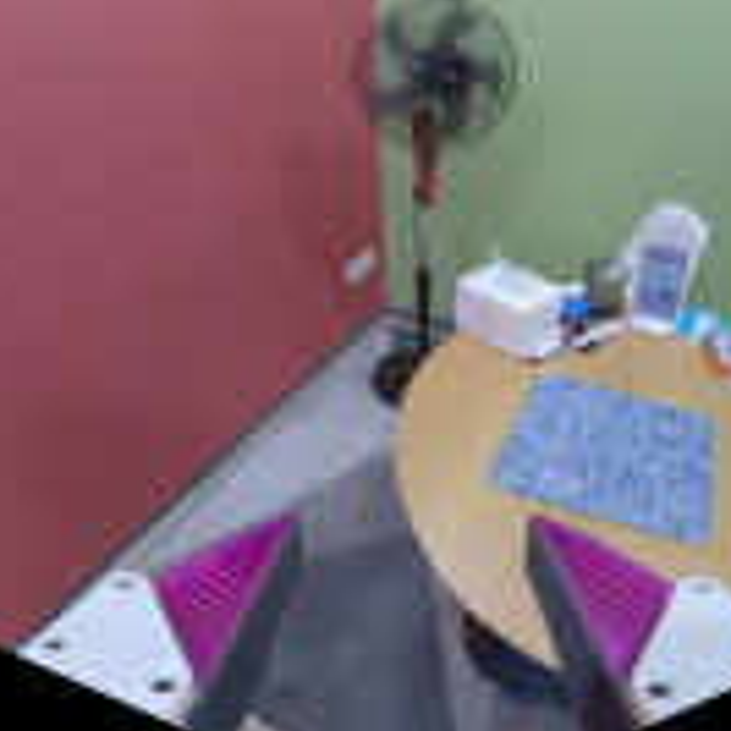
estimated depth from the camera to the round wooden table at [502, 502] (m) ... 0.548
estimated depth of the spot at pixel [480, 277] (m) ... 0.817
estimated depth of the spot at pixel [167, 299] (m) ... 1.220
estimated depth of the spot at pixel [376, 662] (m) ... 1.022
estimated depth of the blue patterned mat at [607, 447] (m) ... 0.591
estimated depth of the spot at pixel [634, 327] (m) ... 0.820
